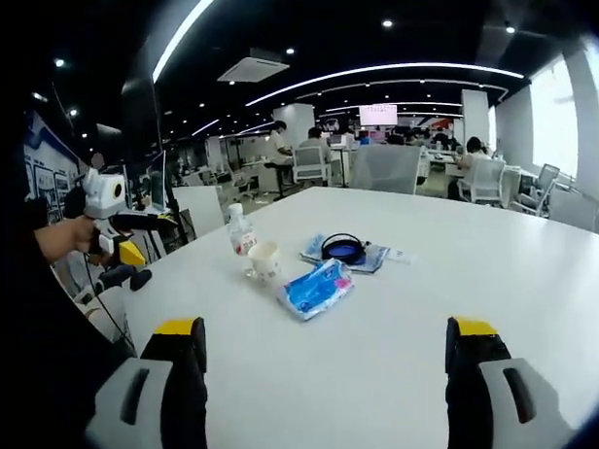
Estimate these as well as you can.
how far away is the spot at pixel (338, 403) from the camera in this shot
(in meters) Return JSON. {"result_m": 0.192}
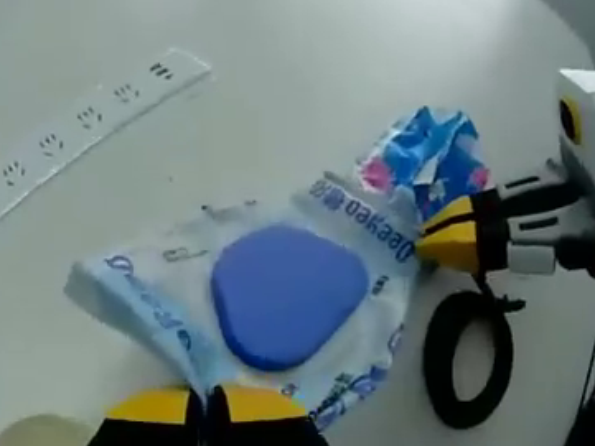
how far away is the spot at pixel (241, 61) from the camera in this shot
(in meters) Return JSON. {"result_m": 0.316}
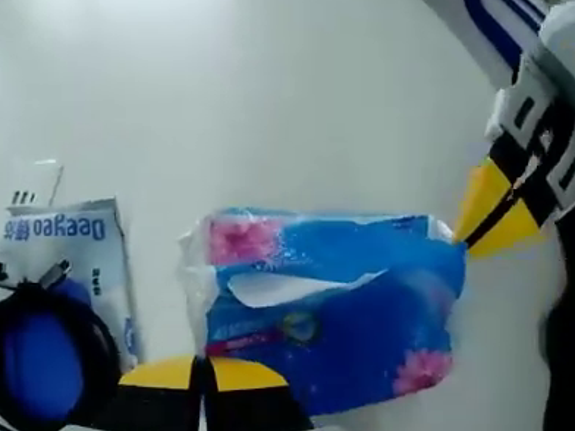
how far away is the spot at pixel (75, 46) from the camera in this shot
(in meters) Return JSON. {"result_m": 0.309}
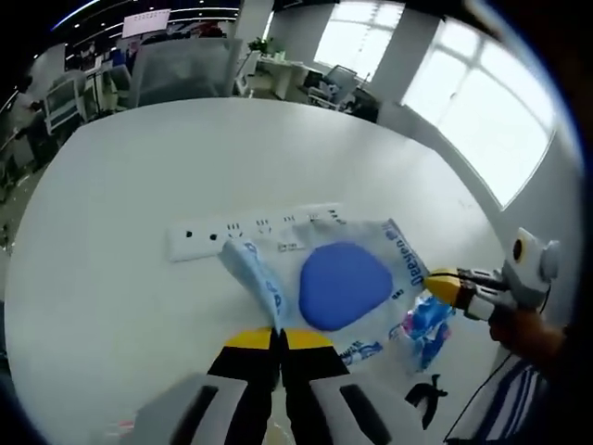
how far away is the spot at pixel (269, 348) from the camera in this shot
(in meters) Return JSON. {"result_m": 0.084}
